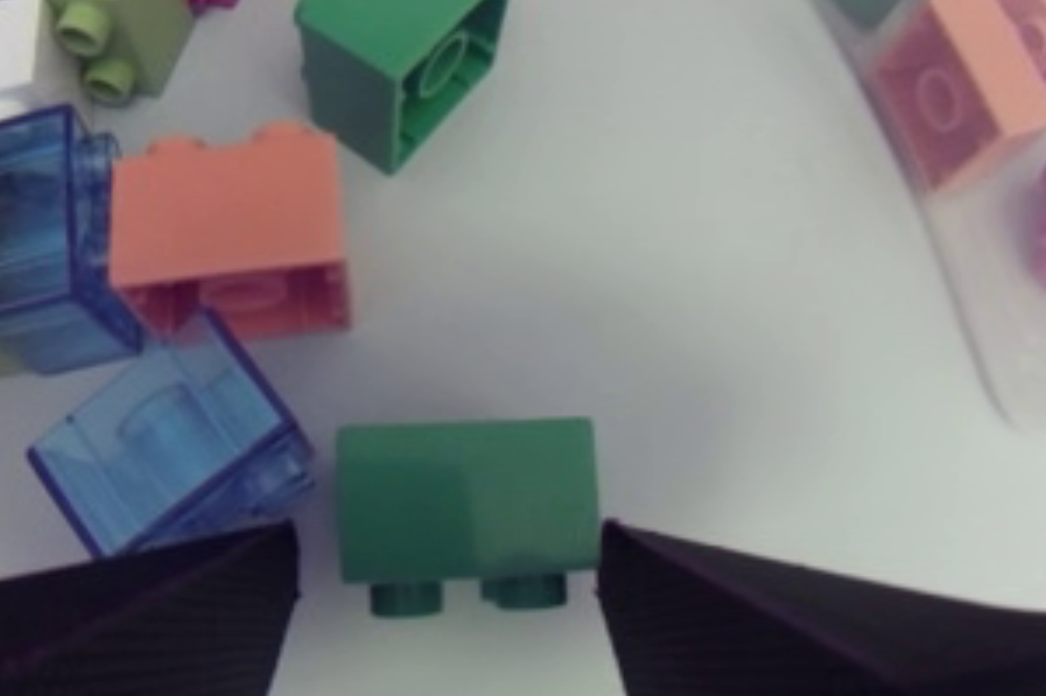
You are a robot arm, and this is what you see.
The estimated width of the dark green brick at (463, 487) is 0.02 metres.
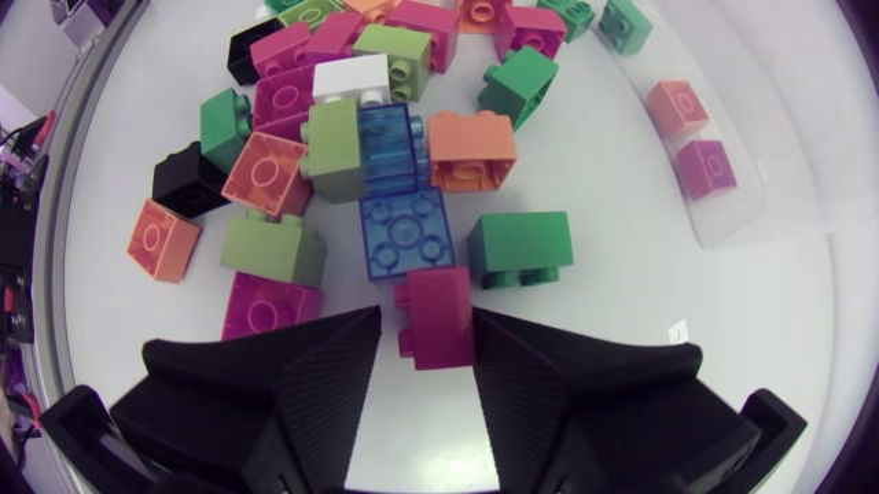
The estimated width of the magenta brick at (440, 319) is 0.02 metres.
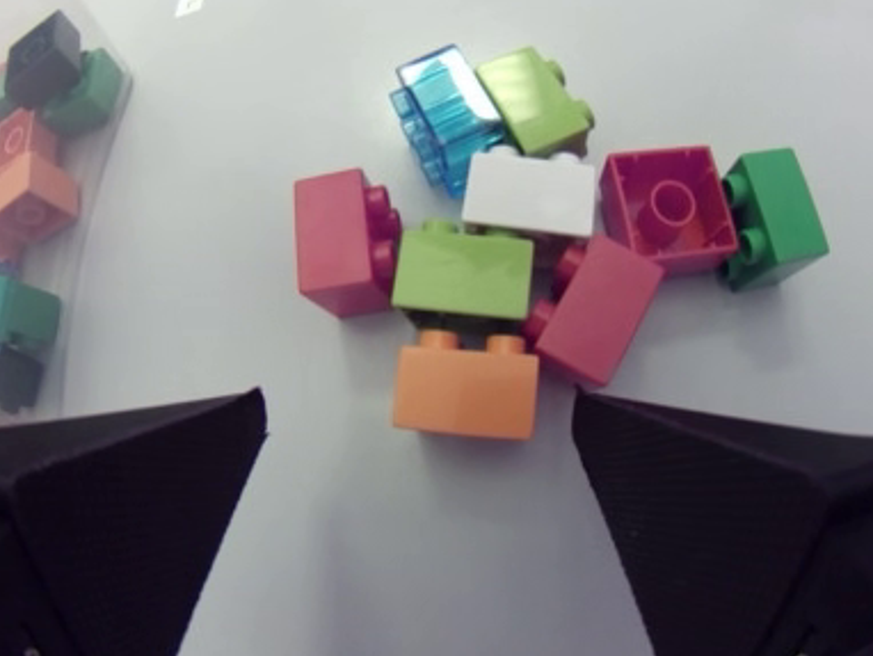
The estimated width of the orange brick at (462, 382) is 0.02 metres.
